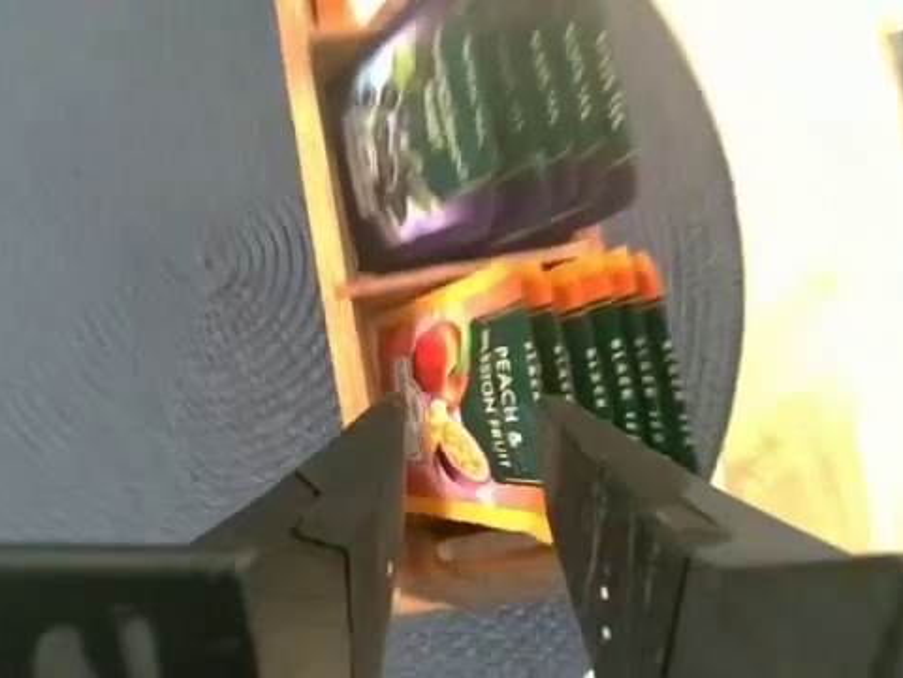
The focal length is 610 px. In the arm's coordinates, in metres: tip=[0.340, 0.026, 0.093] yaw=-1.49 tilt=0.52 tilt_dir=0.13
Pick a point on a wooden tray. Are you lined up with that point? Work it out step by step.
Wooden tray: at (467, 565)
Spot straight below the gripper: (460, 440)
Gap right in the picture: about 0.002 m
Gap up in the picture: about -0.030 m
Picture right, in the arm's axes = (cos(yaw), sin(yaw)) = (cos(-1.49), sin(-1.49)) = (0.081, -0.997)
Picture up, in the arm's axes = (-sin(yaw), cos(yaw)) = (0.997, 0.081)
Move = gap right * picture right + gap up * picture up = 0.002 * (0.081, -0.997) + (-0.030) * (0.997, 0.081) = (-0.030, -0.004) m
Goal = tip + move = (0.340, 0.026) + (-0.030, -0.004) = (0.310, 0.022) m
Length of the move = sqrt((-0.030)^2 + (-0.004)^2) = 0.030 m
Lined up (within 0.02 m)? 0.030 >= 0.02, so no
